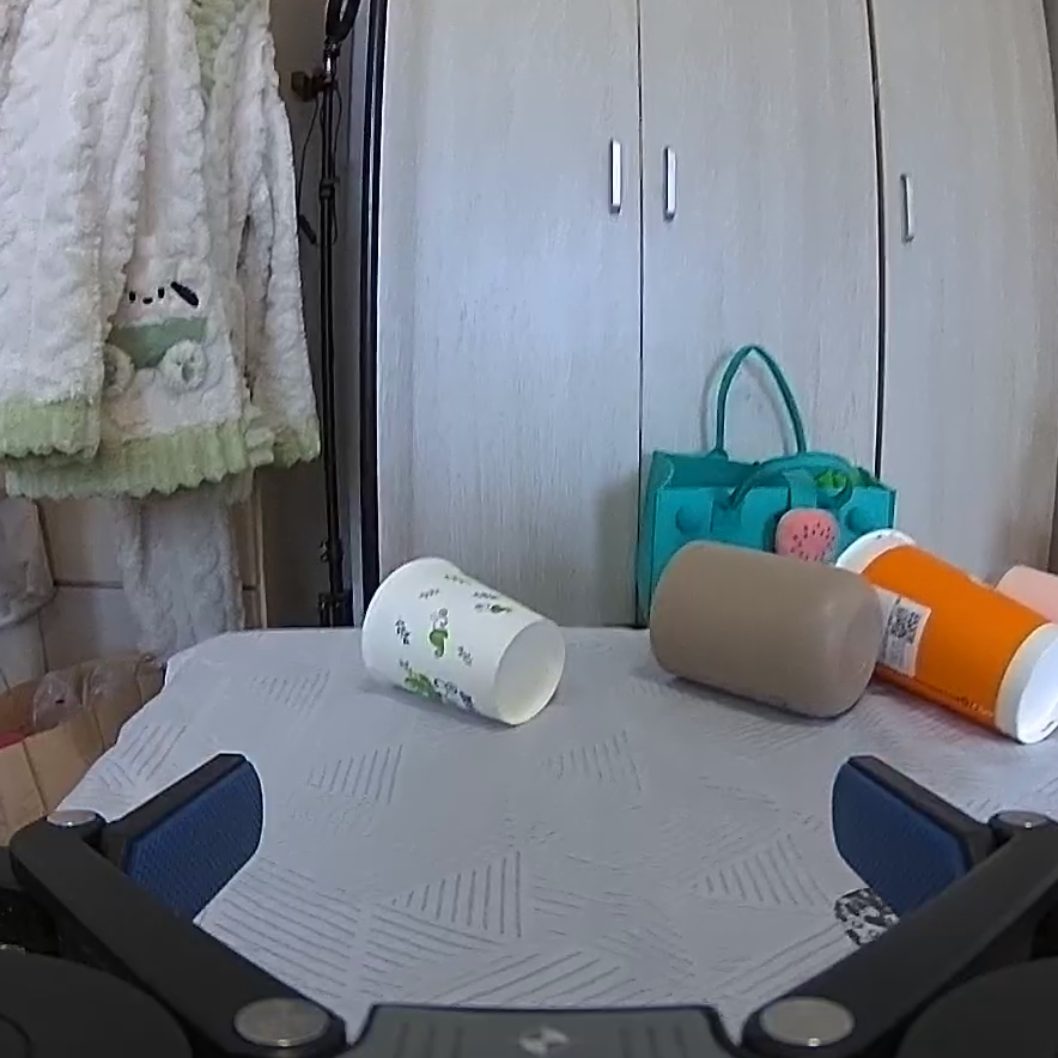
Q: Going by the photo, to move the white paper cup to where the teal bag at pixel (695, 493) is, would you go right or left?
A: right
Q: is the white paper cup too wide for a gripper opening of 1 inch?
A: Yes
Q: In camera depth, does carrying the teal bag at pixel (695, 493) to the white paper cup take it farther from the lens or closer to the lens?
A: closer
